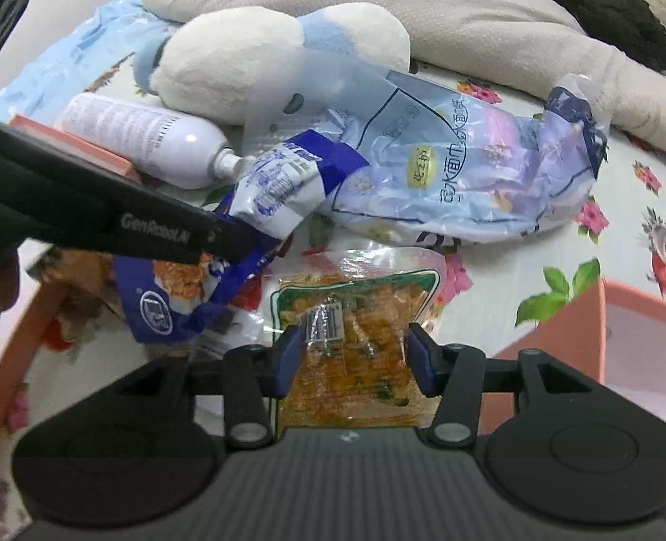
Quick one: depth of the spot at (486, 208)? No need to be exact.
23 cm
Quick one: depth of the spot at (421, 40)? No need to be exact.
30 cm
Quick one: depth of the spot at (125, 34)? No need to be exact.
41 cm
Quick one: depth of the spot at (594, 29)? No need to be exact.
33 cm
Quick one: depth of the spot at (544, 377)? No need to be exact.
8 cm
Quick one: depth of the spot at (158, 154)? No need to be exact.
23 cm
